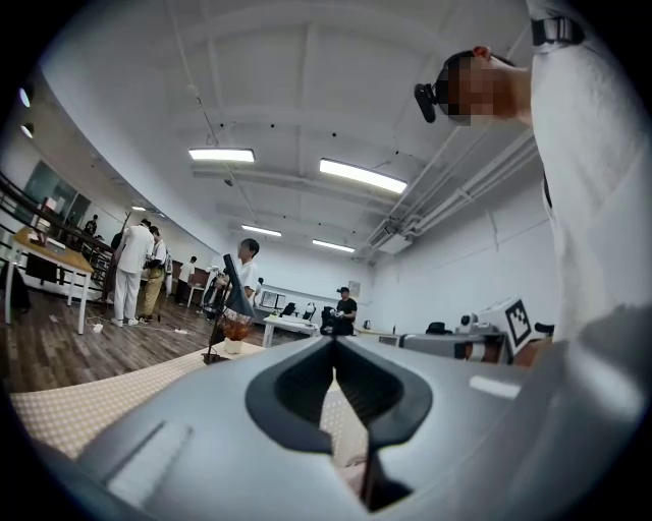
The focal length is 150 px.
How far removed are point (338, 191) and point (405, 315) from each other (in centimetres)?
314.4

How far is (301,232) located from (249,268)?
3642 millimetres

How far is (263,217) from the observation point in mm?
4532

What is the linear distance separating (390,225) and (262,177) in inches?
120.97

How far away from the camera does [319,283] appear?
16.743 feet

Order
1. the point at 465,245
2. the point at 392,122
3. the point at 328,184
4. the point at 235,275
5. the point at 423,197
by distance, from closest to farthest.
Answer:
the point at 235,275
the point at 392,122
the point at 465,245
the point at 423,197
the point at 328,184

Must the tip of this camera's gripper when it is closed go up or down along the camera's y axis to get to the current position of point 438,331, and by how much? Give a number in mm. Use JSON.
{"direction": "down", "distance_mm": 1024}

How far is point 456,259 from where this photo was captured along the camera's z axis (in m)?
2.149

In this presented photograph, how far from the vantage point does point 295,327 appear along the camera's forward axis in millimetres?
2163

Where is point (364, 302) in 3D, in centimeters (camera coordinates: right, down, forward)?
(125.4, 148.9, 512.9)

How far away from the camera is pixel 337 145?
2233 mm

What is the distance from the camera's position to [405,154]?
209.8cm

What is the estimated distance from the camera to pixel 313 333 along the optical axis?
7.291ft

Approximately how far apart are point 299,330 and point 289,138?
10.424ft

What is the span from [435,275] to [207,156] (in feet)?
14.504

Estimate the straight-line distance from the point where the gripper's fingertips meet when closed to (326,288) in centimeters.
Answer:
506.2

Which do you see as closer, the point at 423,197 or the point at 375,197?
the point at 423,197

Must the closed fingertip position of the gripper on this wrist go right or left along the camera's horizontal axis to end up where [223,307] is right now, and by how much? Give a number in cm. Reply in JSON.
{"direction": "left", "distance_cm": 49.9}

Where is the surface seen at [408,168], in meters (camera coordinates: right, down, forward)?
(1.429, -1.638, 2.327)

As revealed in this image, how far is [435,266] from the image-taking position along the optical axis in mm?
2641

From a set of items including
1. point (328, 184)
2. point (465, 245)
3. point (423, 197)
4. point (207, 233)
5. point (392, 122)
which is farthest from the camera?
point (207, 233)

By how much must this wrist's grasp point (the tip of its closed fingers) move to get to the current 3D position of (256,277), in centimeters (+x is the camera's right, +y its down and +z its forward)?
(-77.0, 13.3, 143.2)

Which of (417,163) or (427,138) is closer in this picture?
(427,138)

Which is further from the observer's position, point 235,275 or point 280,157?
point 280,157

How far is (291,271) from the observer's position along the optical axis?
200.63 inches

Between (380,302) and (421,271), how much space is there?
6.006 ft

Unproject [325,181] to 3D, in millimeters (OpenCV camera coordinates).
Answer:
(-51, -1643, 3014)
